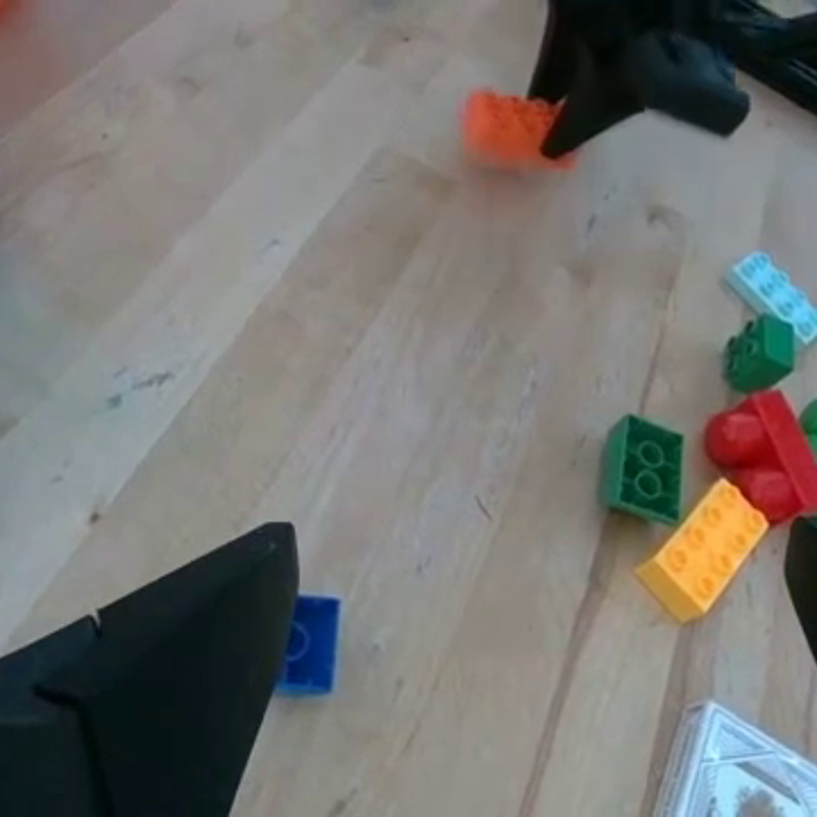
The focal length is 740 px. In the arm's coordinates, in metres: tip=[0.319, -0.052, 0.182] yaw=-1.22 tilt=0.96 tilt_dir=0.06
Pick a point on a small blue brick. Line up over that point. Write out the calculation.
Small blue brick: pixel (309, 677)
Where the gripper would land: (303, 730)
Gap right in the picture ~ -0.003 m
Gap up in the picture ~ 0.014 m
Picture right, in the arm's axes = (cos(yaw), sin(yaw)) = (cos(-1.22), sin(-1.22)) = (0.344, -0.939)
Picture up, in the arm's axes = (-sin(yaw), cos(yaw)) = (0.939, 0.344)
Move = gap right * picture right + gap up * picture up = -0.003 * (0.344, -0.939) + 0.014 * (0.939, 0.344) = (0.012, 0.008) m
New position = tip + move = (0.319, -0.052) + (0.012, 0.008) = (0.331, -0.044) m
Distance to move = sqrt(0.012**2 + 0.008**2) = 0.014 m
Lined up before moving (within 0.02 m)? 0.014 < 0.02, so yes
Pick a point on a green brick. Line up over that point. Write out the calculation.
Green brick: pixel (647, 445)
Where the gripper would land: (303, 730)
Gap right in the picture ~ 0.140 m
Gap up in the picture ~ 0.126 m
Picture right, in the arm's axes = (cos(yaw), sin(yaw)) = (cos(-1.22), sin(-1.22)) = (0.344, -0.939)
Picture up, in the arm's axes = (-sin(yaw), cos(yaw)) = (0.939, 0.344)
Move = gap right * picture right + gap up * picture up = 0.140 * (0.344, -0.939) + 0.126 * (0.939, 0.344) = (0.166, -0.088) m
New position = tip + move = (0.319, -0.052) + (0.166, -0.088) = (0.485, -0.140) m
Distance to move = sqrt(0.166**2 + (-0.088)**2) = 0.188 m
Lined up before moving (within 0.02 m)? 0.188 >= 0.02, so no
